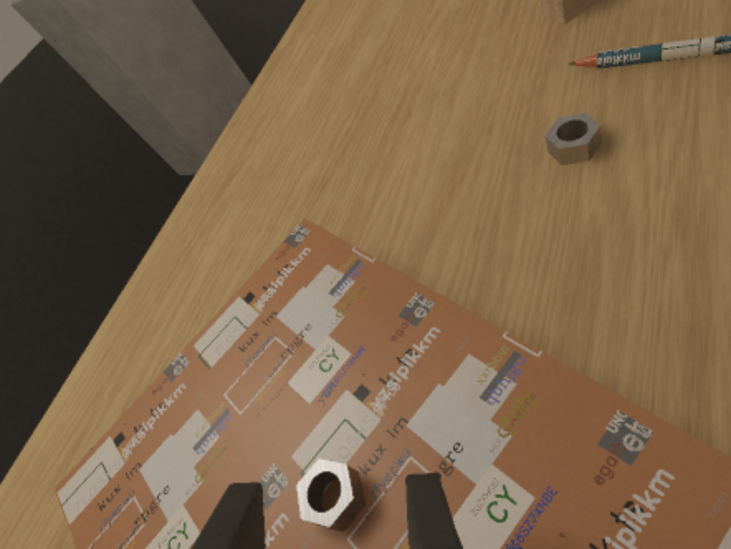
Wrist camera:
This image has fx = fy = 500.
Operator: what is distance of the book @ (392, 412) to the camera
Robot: 15.1 cm.
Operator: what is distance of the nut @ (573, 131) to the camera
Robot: 21.9 cm.
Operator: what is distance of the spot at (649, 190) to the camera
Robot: 19.2 cm.
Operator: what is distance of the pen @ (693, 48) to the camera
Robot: 21.4 cm.
